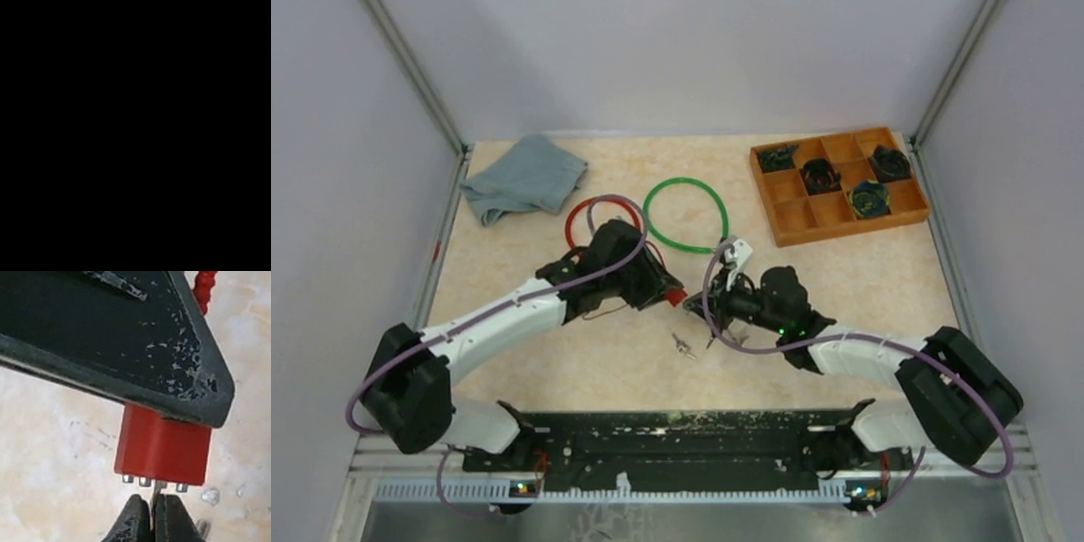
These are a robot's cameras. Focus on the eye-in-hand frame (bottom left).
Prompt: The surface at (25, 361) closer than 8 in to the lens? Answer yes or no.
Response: yes

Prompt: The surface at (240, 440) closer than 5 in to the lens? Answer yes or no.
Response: no

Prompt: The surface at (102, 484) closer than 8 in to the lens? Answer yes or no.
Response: no

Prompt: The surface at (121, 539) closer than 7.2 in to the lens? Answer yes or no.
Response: yes

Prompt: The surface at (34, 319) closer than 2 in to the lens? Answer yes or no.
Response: no

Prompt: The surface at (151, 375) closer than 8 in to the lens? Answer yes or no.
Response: yes

